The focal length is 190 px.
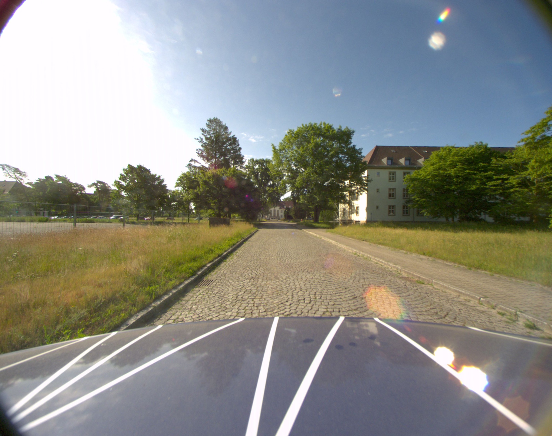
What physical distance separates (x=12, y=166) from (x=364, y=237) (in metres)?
123

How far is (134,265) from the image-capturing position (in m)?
4.30

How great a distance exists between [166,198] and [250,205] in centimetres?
1647

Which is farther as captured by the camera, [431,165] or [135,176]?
[135,176]

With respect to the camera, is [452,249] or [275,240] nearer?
[452,249]

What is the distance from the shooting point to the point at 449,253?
24.0 feet

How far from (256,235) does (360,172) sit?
21.8m

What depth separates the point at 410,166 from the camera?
1532 inches

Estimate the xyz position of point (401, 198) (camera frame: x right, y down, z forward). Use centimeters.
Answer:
(2532, -437, 3960)

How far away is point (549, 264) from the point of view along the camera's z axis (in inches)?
199

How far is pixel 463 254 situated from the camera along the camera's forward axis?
7.04 metres

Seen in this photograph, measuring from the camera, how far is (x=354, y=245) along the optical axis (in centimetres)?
1183

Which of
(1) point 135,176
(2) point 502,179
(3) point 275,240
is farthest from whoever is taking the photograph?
(1) point 135,176

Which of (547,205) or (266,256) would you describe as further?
(547,205)

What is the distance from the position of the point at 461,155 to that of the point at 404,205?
11049 mm

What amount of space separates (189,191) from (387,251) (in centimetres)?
3213

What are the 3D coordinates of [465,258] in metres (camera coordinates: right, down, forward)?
(6.32, 1.30, 6.52)

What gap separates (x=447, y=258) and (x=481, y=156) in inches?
1295

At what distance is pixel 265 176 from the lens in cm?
7347

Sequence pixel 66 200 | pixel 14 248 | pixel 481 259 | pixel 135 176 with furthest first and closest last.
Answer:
pixel 66 200 → pixel 135 176 → pixel 481 259 → pixel 14 248

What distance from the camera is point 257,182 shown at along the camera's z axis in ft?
260

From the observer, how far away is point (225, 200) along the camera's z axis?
35.1m

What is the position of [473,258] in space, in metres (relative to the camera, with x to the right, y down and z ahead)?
(6.60, 1.30, 6.50)
